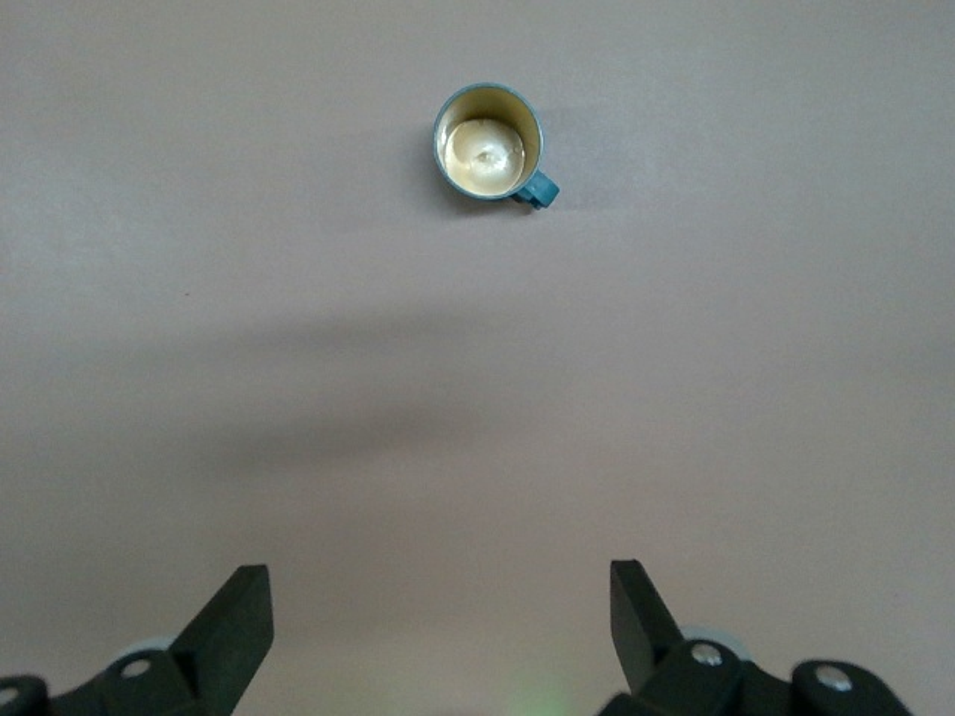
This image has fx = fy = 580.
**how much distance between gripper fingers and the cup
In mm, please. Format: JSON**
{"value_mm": 435}

